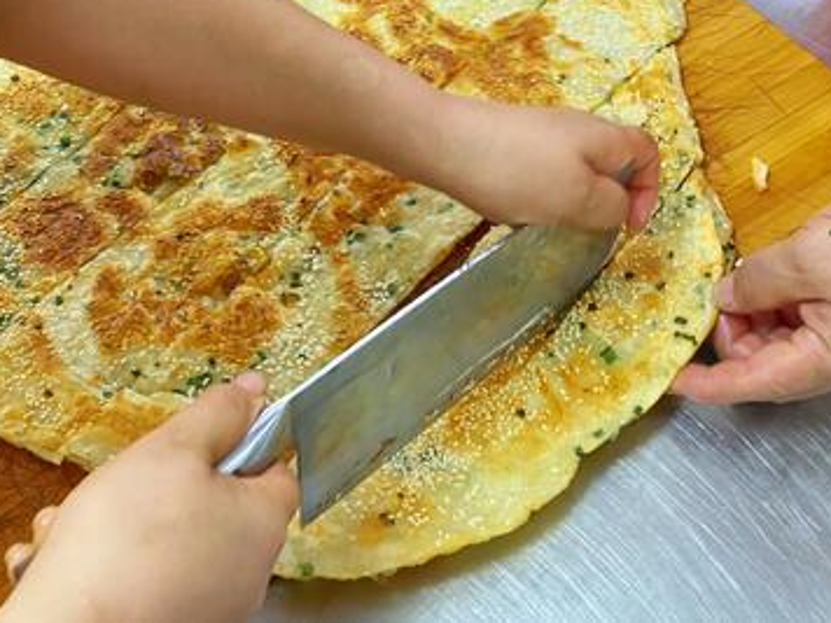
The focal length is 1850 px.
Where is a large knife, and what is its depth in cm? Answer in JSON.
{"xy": [419, 360], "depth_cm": 84.8}
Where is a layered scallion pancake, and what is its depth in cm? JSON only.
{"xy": [278, 229], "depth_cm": 97.2}
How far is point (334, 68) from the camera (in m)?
0.838
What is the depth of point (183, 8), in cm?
81.8
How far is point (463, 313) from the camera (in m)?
0.861
